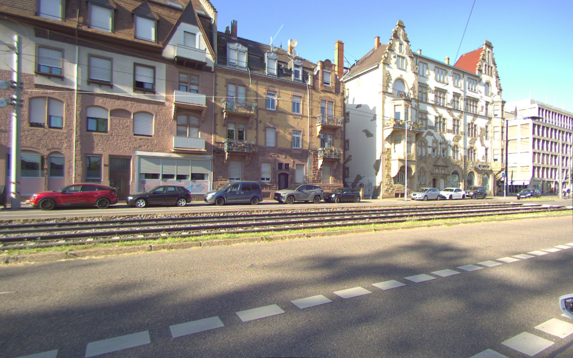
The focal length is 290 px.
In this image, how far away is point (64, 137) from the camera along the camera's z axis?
2075 centimetres

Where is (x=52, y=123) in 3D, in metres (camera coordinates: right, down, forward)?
(-19.97, -4.72, 24.84)

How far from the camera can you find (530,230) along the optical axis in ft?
30.9

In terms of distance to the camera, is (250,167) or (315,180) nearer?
(250,167)

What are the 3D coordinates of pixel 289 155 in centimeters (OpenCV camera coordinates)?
(5, -248, 2986)

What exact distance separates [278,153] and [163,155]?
10.7 metres

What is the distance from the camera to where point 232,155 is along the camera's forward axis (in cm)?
2691

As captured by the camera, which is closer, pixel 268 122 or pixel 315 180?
pixel 268 122

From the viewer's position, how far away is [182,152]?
24688 millimetres

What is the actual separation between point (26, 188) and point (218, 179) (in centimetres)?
1319

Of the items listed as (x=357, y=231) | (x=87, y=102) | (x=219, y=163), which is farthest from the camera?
(x=219, y=163)

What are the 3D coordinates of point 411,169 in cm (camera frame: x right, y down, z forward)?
(1564, -150, 3753)

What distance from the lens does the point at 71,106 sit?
21.0 meters

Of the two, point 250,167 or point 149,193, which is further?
point 250,167

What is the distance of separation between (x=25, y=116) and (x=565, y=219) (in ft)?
101

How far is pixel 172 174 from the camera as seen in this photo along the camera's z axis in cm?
2438

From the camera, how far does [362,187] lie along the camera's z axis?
38.4 metres

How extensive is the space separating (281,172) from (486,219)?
19863mm

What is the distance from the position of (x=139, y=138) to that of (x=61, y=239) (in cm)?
1675

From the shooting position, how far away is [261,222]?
1124 cm

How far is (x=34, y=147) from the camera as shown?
19928 millimetres

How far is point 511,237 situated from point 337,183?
24.5 m

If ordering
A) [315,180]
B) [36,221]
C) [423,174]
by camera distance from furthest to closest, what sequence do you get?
1. [423,174]
2. [315,180]
3. [36,221]
